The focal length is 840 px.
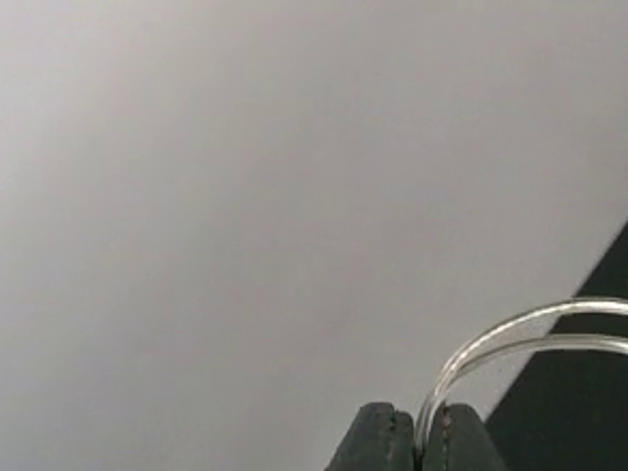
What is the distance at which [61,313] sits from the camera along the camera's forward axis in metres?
0.40

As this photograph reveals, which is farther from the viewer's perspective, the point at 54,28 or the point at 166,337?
the point at 166,337

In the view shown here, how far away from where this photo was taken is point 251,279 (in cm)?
44.9

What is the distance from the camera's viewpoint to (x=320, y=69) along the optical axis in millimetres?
425

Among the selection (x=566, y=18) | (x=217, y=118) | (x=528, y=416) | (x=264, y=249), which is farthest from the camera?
(x=528, y=416)

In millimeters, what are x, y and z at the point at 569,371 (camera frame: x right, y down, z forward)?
(170, 91, 557)

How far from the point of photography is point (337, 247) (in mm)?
470

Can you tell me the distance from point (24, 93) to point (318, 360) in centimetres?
22.1

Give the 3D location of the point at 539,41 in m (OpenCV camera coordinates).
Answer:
(0.136, -0.118, 0.493)

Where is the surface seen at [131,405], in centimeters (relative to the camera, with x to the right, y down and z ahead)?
(-8.8, 8.3, 44.0)

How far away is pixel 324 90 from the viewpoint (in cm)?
43.1

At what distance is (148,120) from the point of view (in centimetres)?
39.1

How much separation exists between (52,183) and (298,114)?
12.1cm

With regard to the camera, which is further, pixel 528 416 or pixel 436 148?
pixel 528 416

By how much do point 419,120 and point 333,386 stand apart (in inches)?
6.39

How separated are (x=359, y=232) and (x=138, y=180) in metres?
0.13

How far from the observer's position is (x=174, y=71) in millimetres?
388

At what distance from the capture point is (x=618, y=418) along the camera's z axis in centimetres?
51.8

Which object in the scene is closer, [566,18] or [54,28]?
[54,28]

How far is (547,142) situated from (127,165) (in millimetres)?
269

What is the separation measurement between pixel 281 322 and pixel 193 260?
6.7cm

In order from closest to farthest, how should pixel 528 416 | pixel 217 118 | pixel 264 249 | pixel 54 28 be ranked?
pixel 54 28 → pixel 217 118 → pixel 264 249 → pixel 528 416

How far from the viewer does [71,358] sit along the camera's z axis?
0.41 metres
